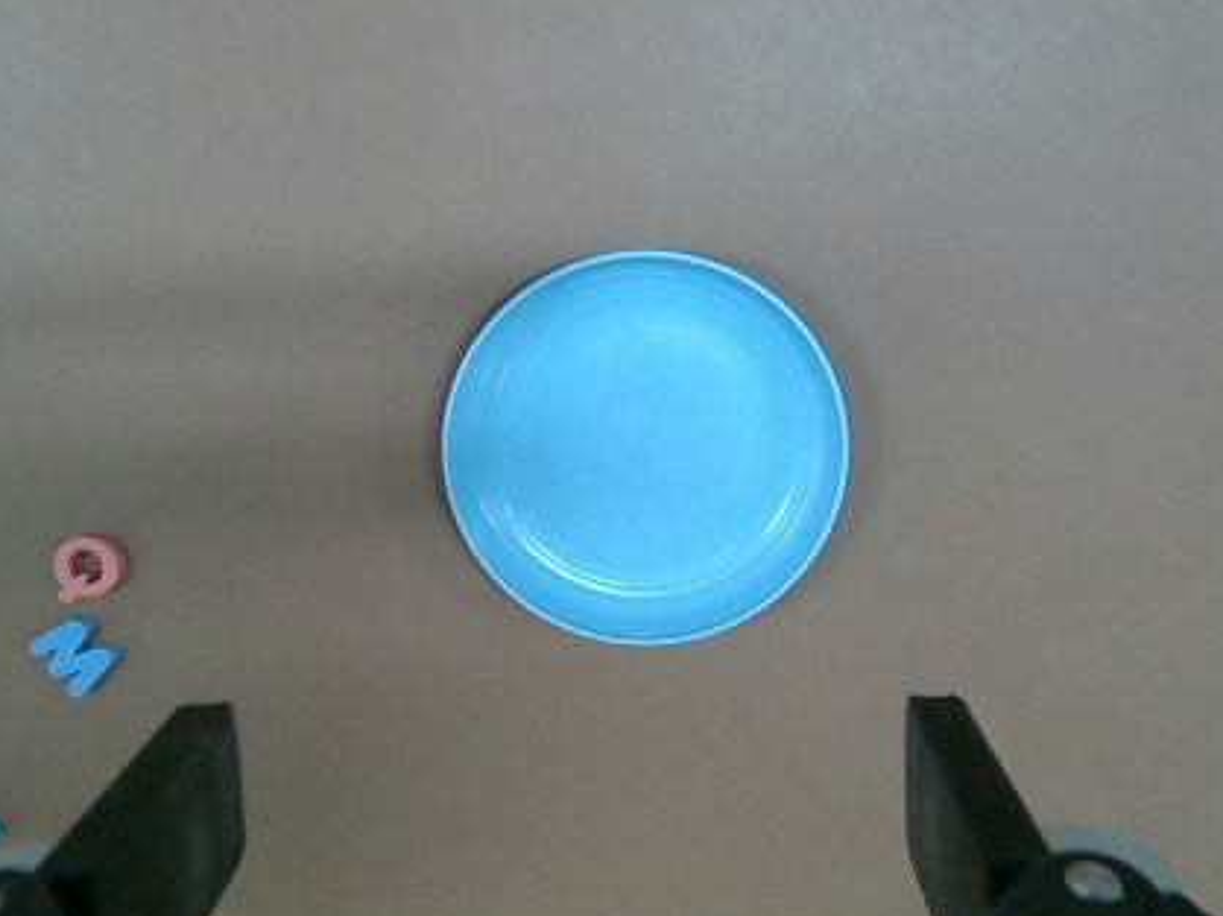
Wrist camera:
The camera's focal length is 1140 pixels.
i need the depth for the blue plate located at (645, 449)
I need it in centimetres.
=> I'd estimate 57.1 cm.
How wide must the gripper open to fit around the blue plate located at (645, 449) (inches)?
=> Approximately 7.9 in.
